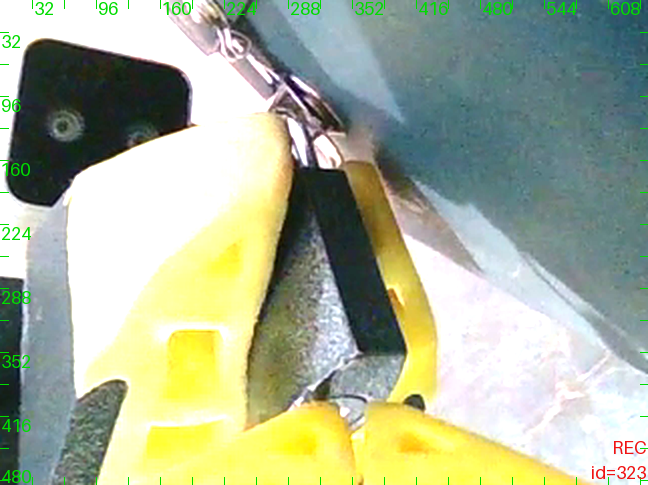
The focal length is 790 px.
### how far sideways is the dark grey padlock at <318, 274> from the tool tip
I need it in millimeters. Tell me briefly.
6 millimetres left to line up with the dark grey padlock at <318, 274>.

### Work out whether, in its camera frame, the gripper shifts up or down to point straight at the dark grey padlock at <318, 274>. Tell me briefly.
It's up.

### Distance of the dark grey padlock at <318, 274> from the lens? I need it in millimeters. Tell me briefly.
93 millimetres, roughly.

